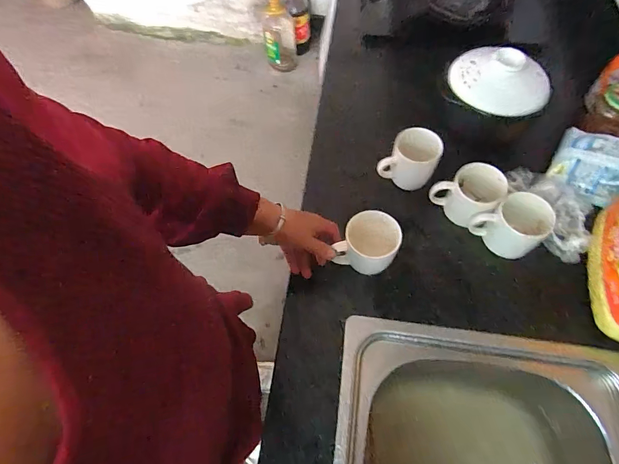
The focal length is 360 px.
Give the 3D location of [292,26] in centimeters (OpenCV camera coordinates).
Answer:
(-8.4, -102.2, 181.1)

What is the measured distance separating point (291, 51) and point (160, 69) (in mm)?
731

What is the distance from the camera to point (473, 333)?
1.713 feet

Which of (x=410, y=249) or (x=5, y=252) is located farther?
(x=410, y=249)

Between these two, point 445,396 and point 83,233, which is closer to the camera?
point 83,233

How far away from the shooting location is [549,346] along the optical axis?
512 mm

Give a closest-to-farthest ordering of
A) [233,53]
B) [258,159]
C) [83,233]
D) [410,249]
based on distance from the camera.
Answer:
[83,233], [410,249], [258,159], [233,53]

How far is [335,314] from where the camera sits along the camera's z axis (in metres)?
0.55

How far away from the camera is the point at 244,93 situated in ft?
6.17

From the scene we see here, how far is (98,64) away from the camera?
2.05 metres

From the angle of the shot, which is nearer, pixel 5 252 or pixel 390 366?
pixel 5 252

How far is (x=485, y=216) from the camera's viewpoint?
54.8 centimetres

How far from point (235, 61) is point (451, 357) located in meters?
1.91

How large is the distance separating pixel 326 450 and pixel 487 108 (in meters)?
0.57

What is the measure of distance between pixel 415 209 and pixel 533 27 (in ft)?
1.81

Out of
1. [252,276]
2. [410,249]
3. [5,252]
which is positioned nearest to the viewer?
[5,252]

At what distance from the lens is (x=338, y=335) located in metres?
0.54

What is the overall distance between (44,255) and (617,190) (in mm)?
729

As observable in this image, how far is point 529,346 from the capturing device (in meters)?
0.52

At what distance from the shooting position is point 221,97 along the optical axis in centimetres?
186.8

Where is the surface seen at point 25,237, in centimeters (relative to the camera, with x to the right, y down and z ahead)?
(-13.1, 0.3, 16.9)

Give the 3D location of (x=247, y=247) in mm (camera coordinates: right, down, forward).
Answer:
(-243, 60, 1420)

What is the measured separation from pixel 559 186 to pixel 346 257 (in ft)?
1.21
